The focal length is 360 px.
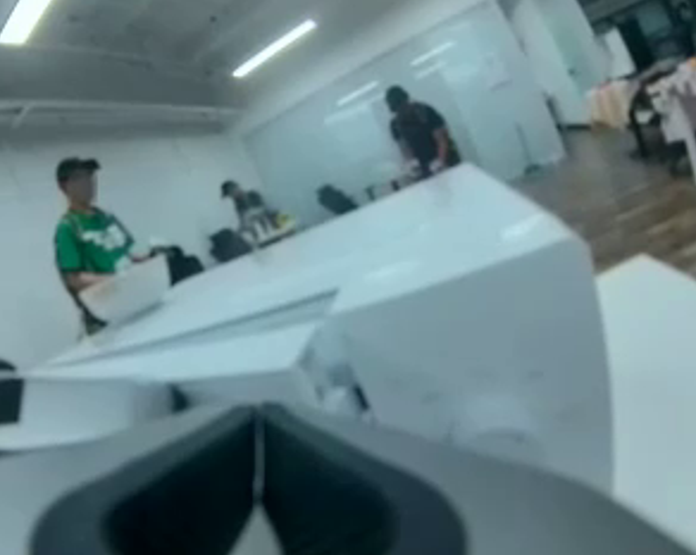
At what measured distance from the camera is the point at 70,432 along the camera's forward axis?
0.10 meters

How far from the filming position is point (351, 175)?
17.209 feet

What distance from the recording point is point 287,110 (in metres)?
5.10

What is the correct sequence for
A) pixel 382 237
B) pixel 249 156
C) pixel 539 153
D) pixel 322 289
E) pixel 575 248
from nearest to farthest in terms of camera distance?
pixel 575 248, pixel 322 289, pixel 382 237, pixel 539 153, pixel 249 156

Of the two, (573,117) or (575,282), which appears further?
(573,117)

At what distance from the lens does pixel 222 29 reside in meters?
3.94

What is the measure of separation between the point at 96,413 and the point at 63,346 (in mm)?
3322

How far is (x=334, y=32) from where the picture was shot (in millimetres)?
4558

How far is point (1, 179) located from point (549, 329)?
373.1 cm

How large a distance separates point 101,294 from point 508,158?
5.30 metres

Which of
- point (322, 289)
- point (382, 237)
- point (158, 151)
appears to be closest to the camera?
point (322, 289)

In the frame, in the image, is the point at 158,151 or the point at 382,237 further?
the point at 158,151

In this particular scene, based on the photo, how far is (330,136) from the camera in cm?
513.1

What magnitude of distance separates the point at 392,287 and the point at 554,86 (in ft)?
19.66

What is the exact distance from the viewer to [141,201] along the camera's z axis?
3.51m

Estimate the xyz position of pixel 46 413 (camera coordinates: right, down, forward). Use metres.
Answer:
(-0.103, 0.053, 0.096)

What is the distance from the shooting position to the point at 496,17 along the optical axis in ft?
13.56

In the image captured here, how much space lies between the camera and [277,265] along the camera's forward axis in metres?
0.31

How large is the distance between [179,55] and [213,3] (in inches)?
39.92

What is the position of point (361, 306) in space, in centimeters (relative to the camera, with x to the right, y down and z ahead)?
(0.5, 1.1, 14.6)

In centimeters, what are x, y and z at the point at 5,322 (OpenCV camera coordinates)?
(-263.8, 45.2, 202.7)

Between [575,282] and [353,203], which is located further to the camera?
[353,203]

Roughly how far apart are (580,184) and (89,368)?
4.12 m
